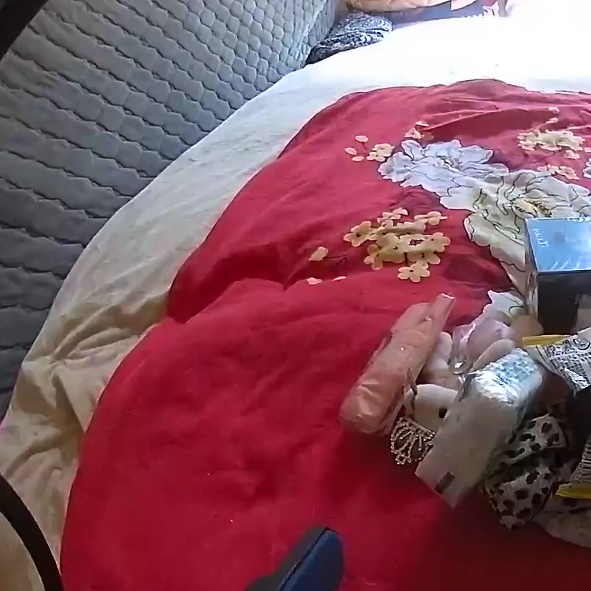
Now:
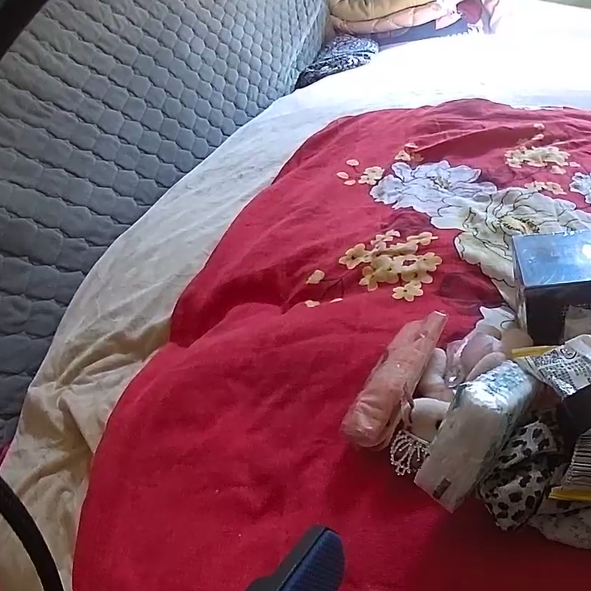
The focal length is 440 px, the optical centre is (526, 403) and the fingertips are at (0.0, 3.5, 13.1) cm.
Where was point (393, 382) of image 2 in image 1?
[396, 367]
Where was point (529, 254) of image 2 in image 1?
[542, 239]
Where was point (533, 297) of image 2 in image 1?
[546, 283]
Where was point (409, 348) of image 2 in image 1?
[414, 331]
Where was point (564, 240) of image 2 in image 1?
[578, 226]
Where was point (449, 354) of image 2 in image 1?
[456, 339]
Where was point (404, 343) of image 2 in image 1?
[408, 326]
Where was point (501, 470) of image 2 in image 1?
[507, 465]
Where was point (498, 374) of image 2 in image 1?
[508, 363]
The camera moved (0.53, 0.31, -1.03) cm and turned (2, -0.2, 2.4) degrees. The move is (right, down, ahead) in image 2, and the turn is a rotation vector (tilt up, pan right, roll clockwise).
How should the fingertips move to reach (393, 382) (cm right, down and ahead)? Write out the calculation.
Same point in image 1: (396, 367)
Lens distortion: small
With the camera's turn undone = (396, 367) rotated by (-2, 0.2, -2.4) degrees = (397, 388)
Disparity in y = 388 − 382 = 6 px, too small to triangulate
Depth ≈ 24.4 cm
Right of the camera ≈ -7.6 cm
Down from the camera ≈ -1.2 cm
Offset = (right, down, depth) − fingertips = (-7.6, -1.2, 24.4) − (0.0, 3.5, 13.1) = (-7.6, -4.7, 11.3) cm
Between the fingers? no
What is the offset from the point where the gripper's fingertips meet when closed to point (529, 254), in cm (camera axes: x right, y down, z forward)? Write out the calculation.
Same point in image 1: (542, 239)
Lens distortion: small
With the camera's turn undone = (542, 239) rotated by (-2, 0.2, -2.4) degrees = (537, 256)
Disparity in x = 537 − 529 = 8 px, too small to triangulate
Depth ≈ 28.0 cm
Right of the camera ≈ 0.2 cm
Down from the camera ≈ -9.9 cm
Offset = (right, down, depth) − fingertips = (0.2, -9.9, 28.0) − (0.0, 3.5, 13.1) = (0.2, -13.4, 14.9) cm
Between the fingers? no
